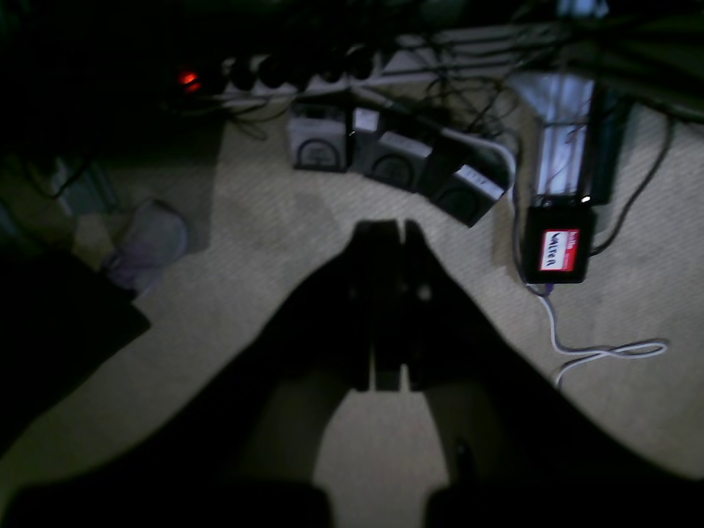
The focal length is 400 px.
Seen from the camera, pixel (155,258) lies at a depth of 744mm.
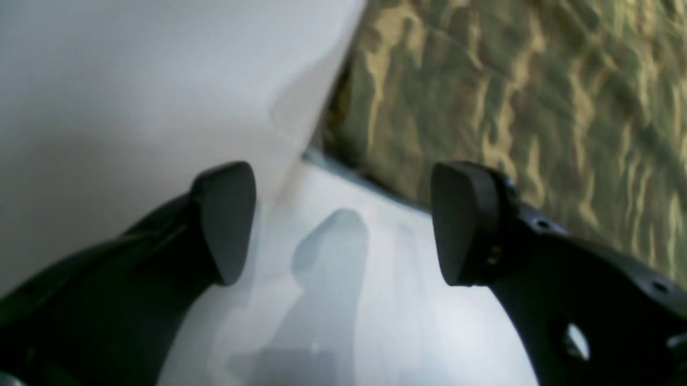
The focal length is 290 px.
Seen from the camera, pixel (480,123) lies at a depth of 183mm.
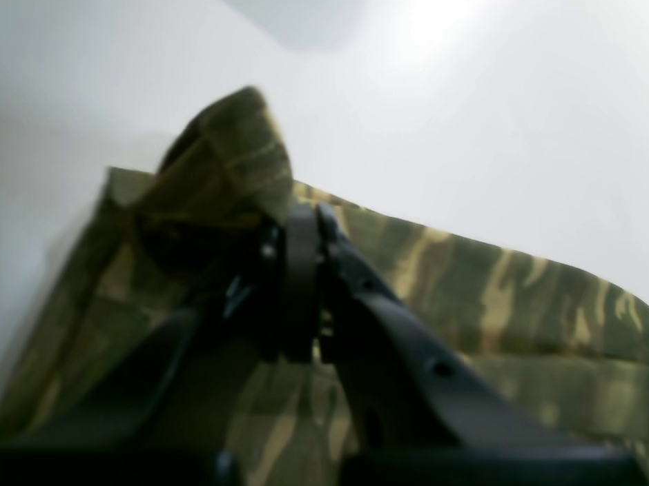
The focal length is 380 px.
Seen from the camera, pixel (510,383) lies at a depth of 222mm.
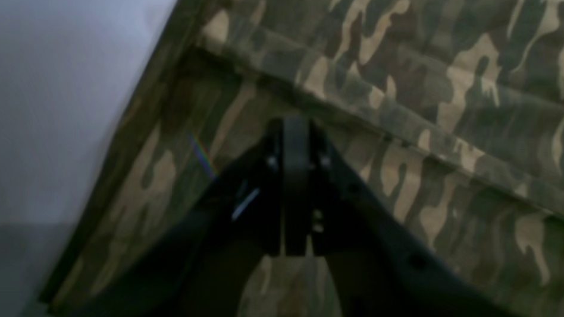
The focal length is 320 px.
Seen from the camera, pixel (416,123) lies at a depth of 172mm.
